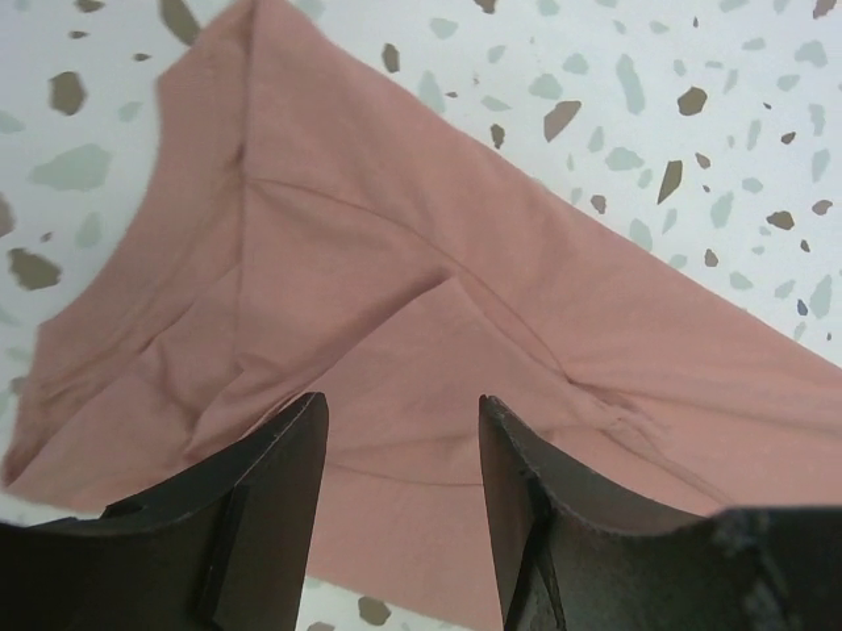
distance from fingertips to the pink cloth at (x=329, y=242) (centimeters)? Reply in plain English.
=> The distance from the fingertips to the pink cloth at (x=329, y=242) is 13.2 centimeters.
